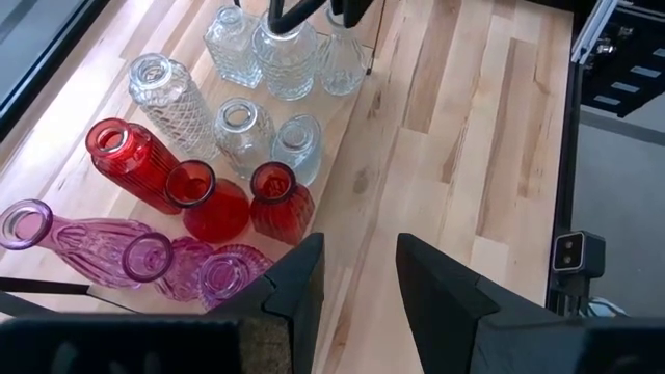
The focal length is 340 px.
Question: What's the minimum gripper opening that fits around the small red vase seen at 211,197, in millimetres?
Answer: 59 mm

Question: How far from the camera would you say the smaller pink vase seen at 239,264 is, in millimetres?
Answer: 248 mm

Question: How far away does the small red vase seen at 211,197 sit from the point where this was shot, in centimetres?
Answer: 29 cm

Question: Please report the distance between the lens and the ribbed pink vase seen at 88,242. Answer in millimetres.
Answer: 274 mm

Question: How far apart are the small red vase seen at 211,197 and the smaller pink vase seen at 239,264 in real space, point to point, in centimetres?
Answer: 7 cm

